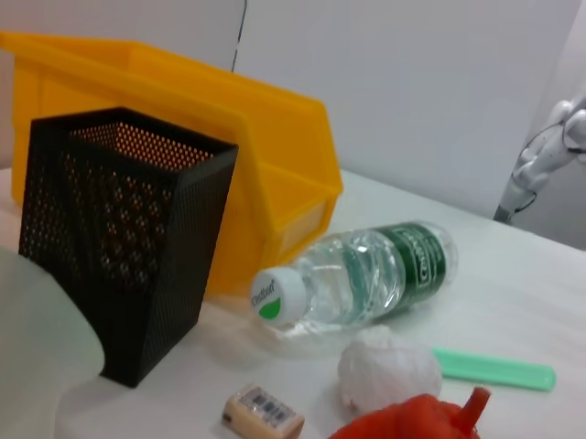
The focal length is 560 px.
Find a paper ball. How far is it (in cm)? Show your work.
Position in the image: (390, 373)
Edge pixels: (338, 378), (432, 354)
Size in the image = sqrt((432 - 338)**2 + (378 - 354)**2) = 97 px
Actual size ~ 4.8 cm
Distance from the camera = focal length * actual size / size in the image = 560 * 4.8 / 97 = 27.7 cm
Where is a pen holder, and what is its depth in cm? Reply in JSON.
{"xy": [120, 247], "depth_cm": 24.1}
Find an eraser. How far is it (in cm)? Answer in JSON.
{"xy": [263, 413], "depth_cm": 25.4}
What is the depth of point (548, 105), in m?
2.26
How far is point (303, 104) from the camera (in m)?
0.43
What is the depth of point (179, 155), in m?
0.30
